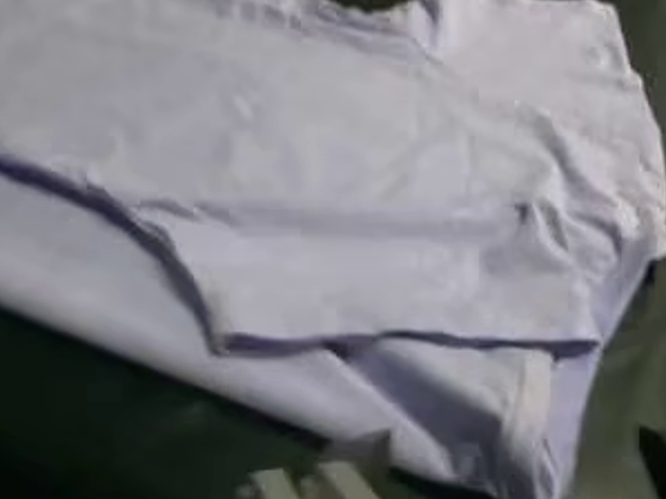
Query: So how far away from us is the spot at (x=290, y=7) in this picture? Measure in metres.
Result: About 0.497 m.
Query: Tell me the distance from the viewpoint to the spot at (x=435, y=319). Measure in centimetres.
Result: Maybe 29.0 cm.
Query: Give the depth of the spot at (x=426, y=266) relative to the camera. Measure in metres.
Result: Roughly 0.322 m.
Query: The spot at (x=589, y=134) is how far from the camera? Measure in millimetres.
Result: The spot at (x=589, y=134) sits about 390 mm away.
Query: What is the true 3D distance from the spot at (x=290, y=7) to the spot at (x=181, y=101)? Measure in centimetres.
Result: Estimated: 12.0 cm.
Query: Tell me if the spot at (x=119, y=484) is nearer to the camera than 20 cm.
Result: Nope
